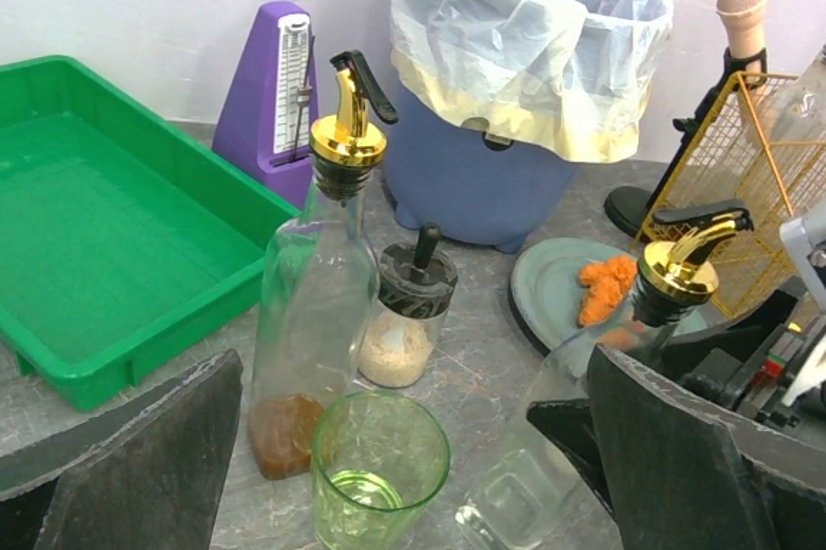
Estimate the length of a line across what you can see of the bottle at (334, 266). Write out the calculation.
True size: about 5.9 cm
Endpoints: (266, 259), (377, 271)
Size in the image = sqrt((377 - 266)^2 + (271 - 259)^2) = 112 px
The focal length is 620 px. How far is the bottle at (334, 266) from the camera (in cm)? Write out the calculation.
Depth = focal length * true size / size in the image = 620 * 5.9 / 112 = 32.7 cm
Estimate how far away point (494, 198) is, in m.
0.61
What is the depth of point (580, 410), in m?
0.30
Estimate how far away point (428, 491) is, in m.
0.38
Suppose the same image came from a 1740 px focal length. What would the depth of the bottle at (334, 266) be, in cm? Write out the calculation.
Depth = focal length * true size / size in the image = 1740 * 5.9 / 112 = 91.7 cm
